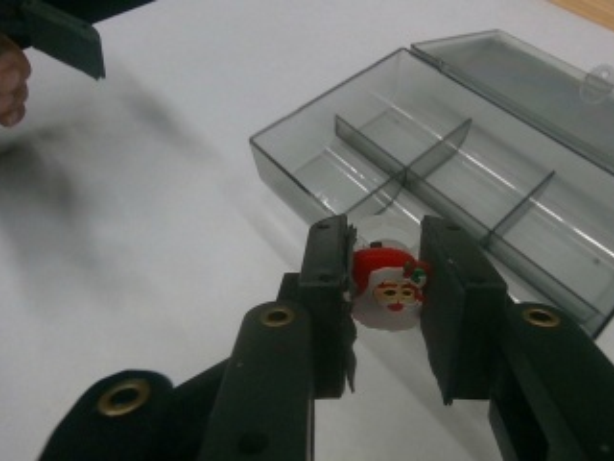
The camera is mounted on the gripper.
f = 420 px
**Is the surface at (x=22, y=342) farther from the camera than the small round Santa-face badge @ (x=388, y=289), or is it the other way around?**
the surface at (x=22, y=342)

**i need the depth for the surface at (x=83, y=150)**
11.6 inches

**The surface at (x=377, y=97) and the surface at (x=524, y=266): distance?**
5.7 inches

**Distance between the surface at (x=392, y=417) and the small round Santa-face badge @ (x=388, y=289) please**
4.8 inches

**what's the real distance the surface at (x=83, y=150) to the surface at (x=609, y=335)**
13.2 inches

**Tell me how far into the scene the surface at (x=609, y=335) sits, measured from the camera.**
7.7 inches

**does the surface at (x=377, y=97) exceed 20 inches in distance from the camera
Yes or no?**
no

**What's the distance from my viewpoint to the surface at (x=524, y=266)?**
7.8 inches

